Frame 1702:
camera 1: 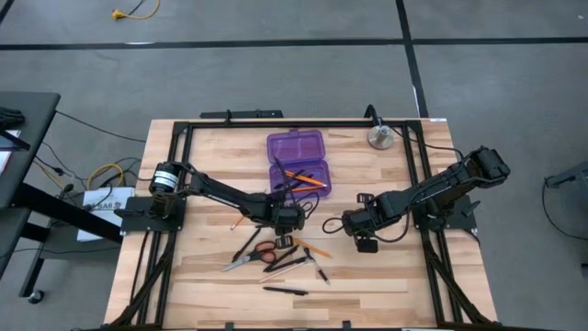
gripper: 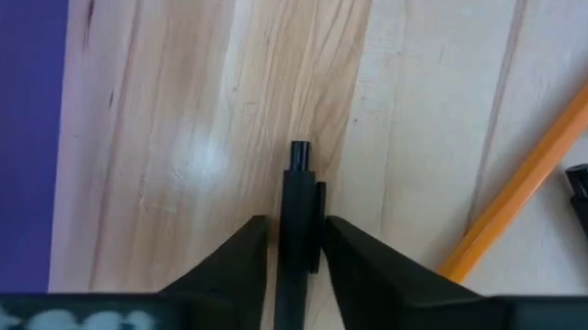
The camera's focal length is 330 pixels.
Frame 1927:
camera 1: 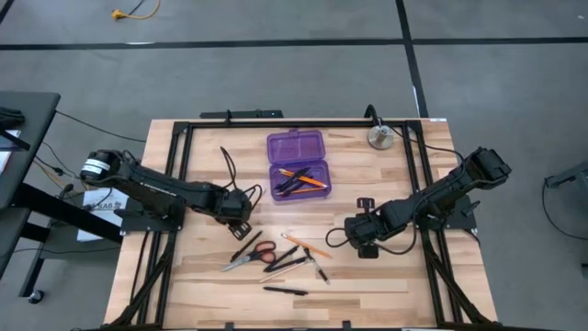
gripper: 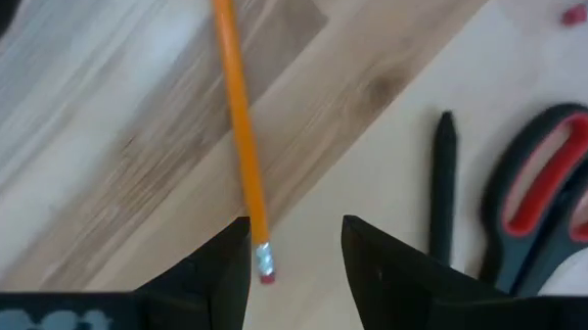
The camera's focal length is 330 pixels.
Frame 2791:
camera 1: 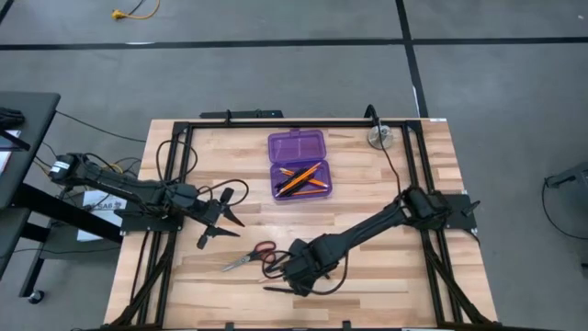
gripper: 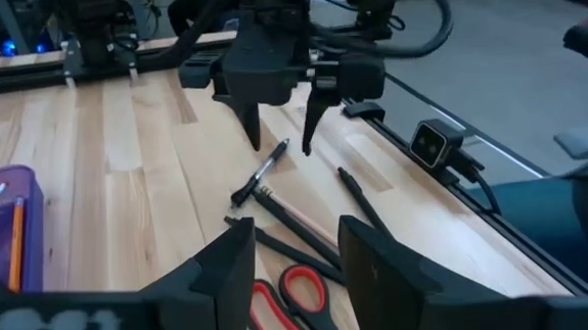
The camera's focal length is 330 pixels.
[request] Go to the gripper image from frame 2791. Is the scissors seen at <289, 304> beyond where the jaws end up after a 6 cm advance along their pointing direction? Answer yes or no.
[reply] Yes.
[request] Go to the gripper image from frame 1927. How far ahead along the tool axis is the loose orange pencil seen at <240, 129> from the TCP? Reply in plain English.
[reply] I'd say 3.7 cm.
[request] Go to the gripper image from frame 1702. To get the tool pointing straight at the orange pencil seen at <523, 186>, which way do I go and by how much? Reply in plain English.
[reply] 5.8 cm to the right and 2.2 cm up to line up with the orange pencil seen at <523, 186>.
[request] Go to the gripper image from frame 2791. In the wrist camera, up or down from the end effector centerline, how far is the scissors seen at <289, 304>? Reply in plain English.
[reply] Move 13.1 cm down.
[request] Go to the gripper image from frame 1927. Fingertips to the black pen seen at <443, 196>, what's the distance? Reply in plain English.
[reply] Around 7.9 cm to the black pen seen at <443, 196>.
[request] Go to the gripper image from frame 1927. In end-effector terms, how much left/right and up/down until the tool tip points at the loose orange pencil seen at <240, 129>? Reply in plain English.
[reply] It needs 2.2 cm to the left and 2.6 cm up.
